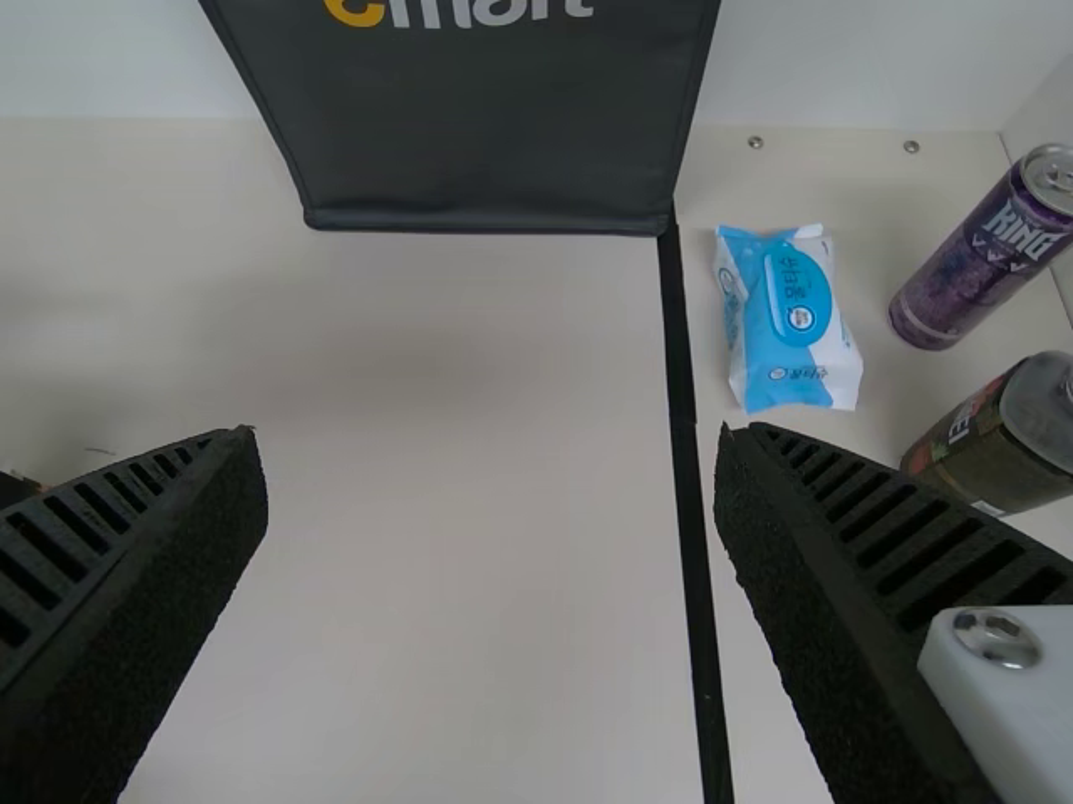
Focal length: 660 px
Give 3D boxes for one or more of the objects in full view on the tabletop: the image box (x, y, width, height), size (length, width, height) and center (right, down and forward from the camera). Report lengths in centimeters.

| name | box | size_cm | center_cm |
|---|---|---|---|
| blue wet wipes pack | [714, 224, 149, 190] | [13.9, 8.5, 6.0] | [17.4, -6.0, 47.5] |

